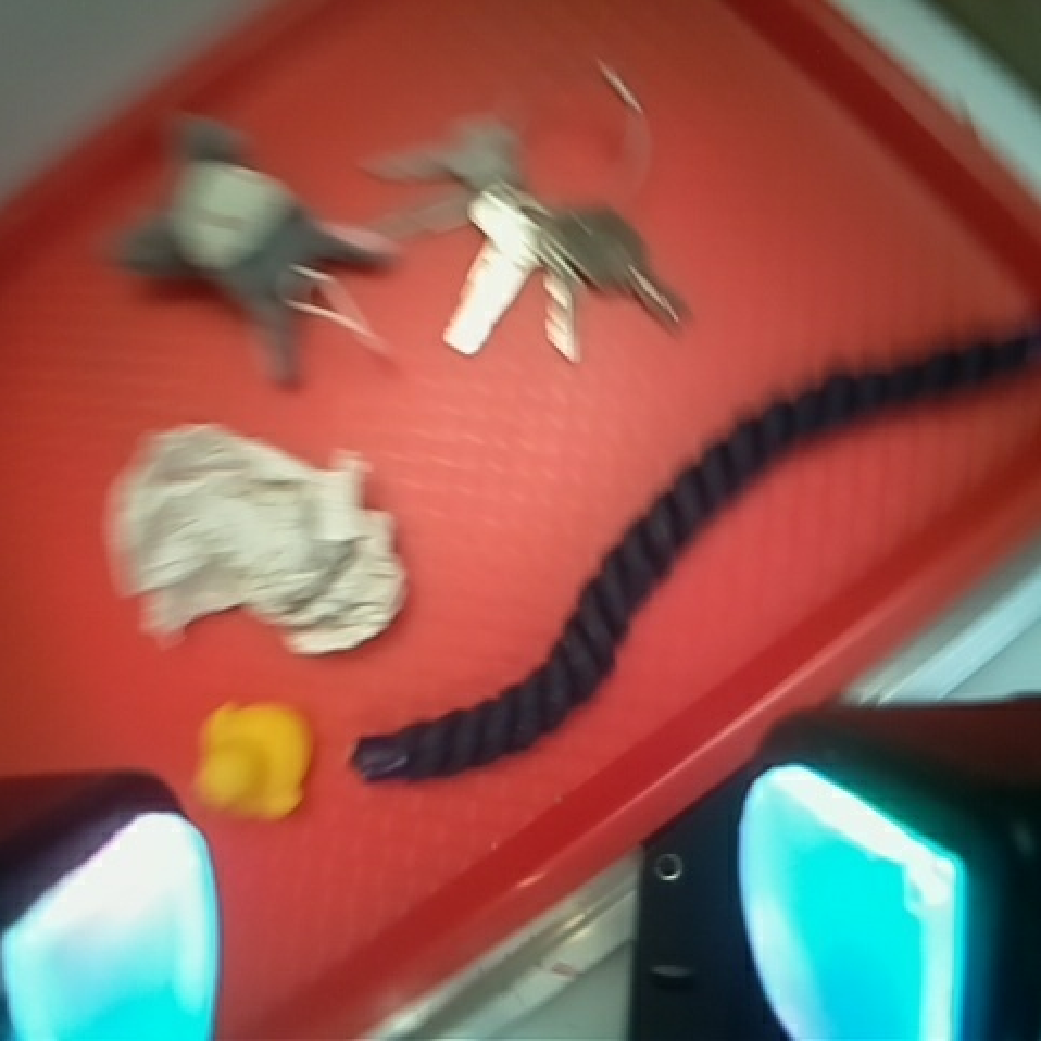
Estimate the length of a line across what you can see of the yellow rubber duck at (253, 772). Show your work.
True size ≈ 3.6 cm
Edge pixels: (249, 815), (260, 704)
Size in pixels = √((260 − 249)² + (815 − 704)²) = 112 px
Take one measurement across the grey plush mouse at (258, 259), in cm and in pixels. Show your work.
True size ≈ 9.0 cm
Edge pixels: (170, 198), (381, 344)
Size in pixels = √((381 − 170)² + (344 − 198)²) = 257 px
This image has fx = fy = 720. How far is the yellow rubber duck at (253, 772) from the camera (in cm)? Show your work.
Distance = focal length × true size ÷ size in pixels = 720 × 3.6 ÷ 112 = 23.1 cm
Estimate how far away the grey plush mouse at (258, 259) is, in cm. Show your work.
Distance = focal length × true size ÷ size in pixels = 720 × 9.0 ÷ 257 = 25.2 cm
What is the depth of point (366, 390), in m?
0.247
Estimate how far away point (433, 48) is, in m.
0.261
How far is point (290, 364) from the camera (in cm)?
24.8
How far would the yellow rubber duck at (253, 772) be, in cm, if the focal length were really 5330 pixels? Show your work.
Distance = focal length × true size ÷ size in pixels = 5330 × 3.6 ÷ 112 = 171.3 cm
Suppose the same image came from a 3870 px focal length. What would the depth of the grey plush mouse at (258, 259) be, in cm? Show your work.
Distance = focal length × true size ÷ size in pixels = 3870 × 9.0 ÷ 257 = 135.5 cm
